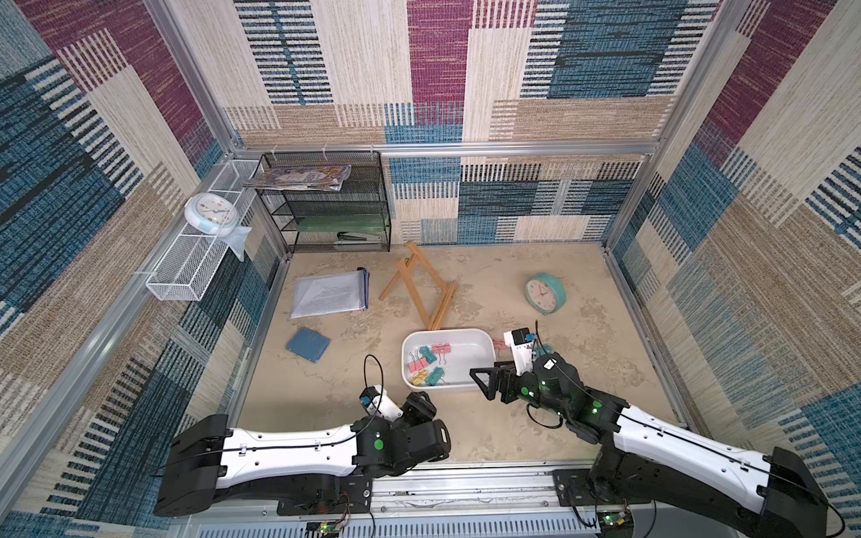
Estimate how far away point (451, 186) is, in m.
1.082
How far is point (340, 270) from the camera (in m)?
1.169
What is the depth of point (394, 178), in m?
1.048
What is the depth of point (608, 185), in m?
1.084
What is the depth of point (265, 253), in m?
1.149
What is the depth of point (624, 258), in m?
1.185
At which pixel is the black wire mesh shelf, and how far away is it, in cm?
(345, 219), 115.0 cm
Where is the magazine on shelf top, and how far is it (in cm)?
(294, 177), 89.1 cm
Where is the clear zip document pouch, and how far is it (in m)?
(348, 291), 1.089 m
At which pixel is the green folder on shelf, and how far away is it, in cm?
(363, 223), 102.5 cm
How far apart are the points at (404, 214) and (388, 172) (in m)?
0.162
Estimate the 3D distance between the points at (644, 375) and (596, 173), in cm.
60.5
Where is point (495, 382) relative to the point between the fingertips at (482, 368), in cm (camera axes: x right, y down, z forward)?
1.1, 0.1, -10.1
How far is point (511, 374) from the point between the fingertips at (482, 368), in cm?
11.2
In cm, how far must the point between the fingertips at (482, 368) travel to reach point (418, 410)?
18.0
